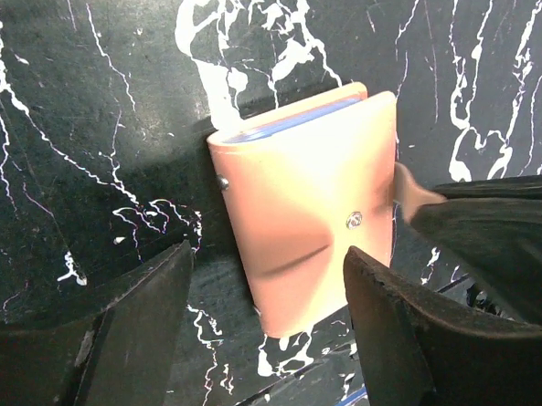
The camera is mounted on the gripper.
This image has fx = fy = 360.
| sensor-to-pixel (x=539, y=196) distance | 4.7 in |
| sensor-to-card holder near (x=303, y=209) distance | 5.6 in |
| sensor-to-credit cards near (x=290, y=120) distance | 5.4 in |
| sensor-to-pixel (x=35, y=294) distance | 5.0 in |
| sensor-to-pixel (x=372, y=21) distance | 5.8 in |
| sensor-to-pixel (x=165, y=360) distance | 4.6 in |
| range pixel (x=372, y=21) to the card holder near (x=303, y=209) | 3.2 in |
